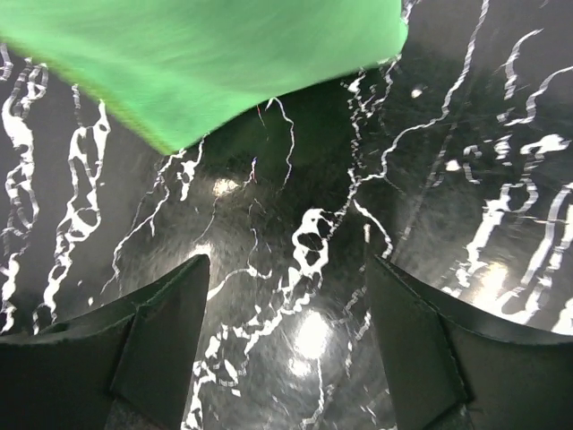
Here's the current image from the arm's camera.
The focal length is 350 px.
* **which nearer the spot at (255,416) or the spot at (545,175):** the spot at (545,175)
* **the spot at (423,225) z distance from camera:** 216 millimeters
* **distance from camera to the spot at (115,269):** 242 millimeters
